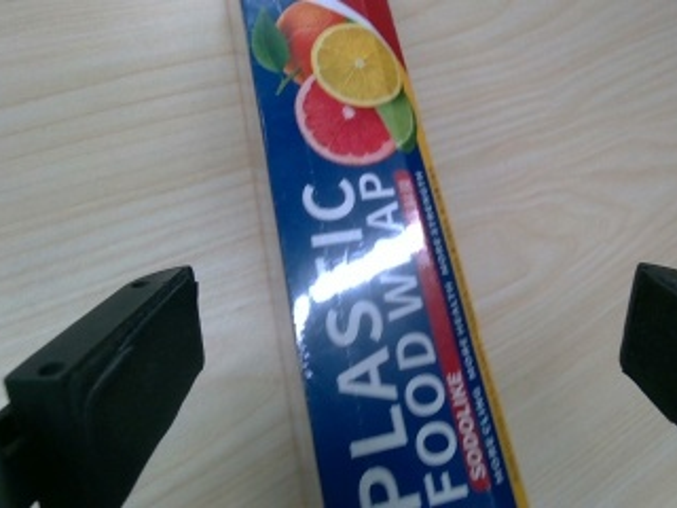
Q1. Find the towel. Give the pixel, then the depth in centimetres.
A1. I can't tell, because I don't see any towel.

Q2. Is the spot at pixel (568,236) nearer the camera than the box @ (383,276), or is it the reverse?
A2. The box @ (383,276) sits closer.

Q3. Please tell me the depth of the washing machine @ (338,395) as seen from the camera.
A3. I can't find the washing machine in this picture.

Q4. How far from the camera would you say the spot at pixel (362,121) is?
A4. I'd say 13.1 cm.

